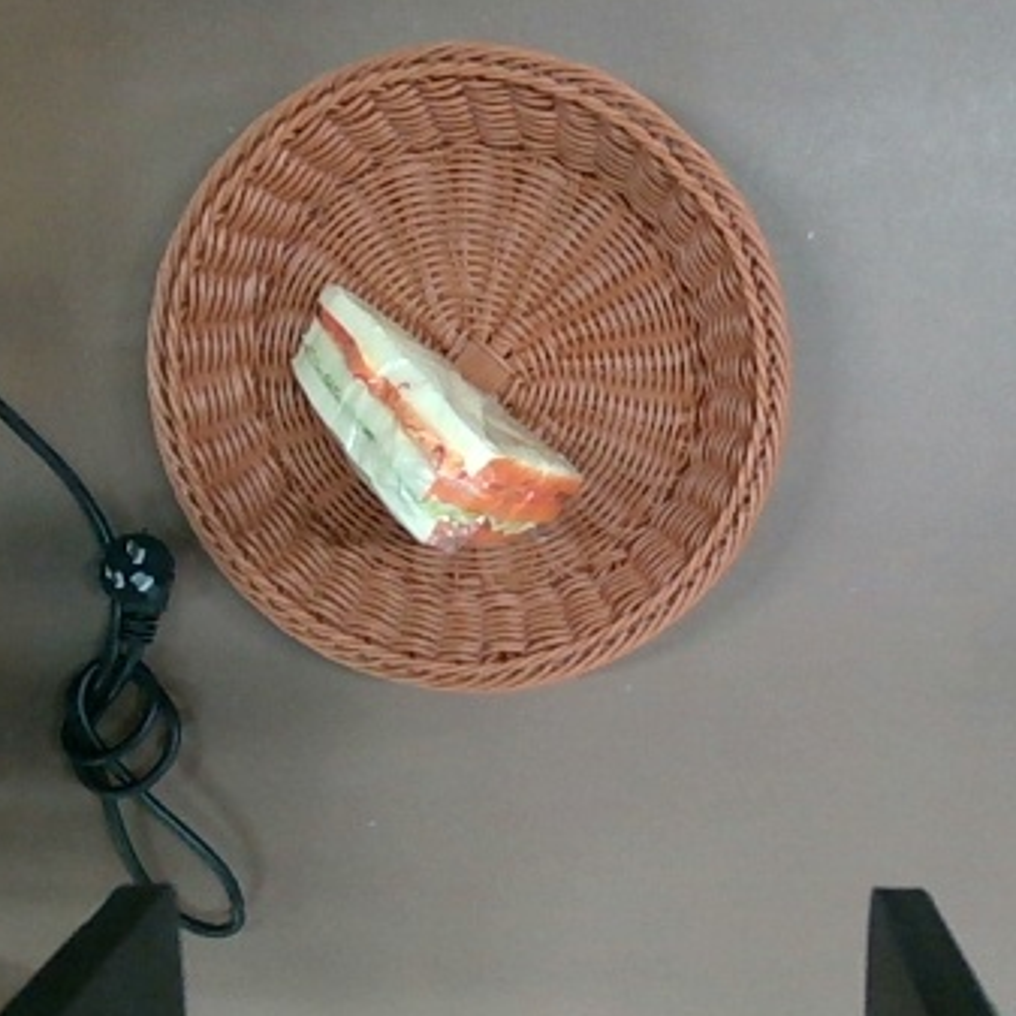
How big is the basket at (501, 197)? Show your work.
True size ≈ 29.1 cm
Edges: (468, 46), (468, 688)
Size in the image = 688 - 46 = 642 px
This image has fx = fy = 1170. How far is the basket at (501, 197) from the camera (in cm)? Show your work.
Depth = focal length × true size / size in the image = 1170 × 29.1 / 642 = 53.0 cm
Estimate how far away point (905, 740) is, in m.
0.625
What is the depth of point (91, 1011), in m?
0.123
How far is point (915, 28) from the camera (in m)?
0.553
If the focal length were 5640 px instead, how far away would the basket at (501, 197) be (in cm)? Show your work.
Depth = focal length × true size / size in the image = 5640 × 29.1 / 642 = 255.6 cm
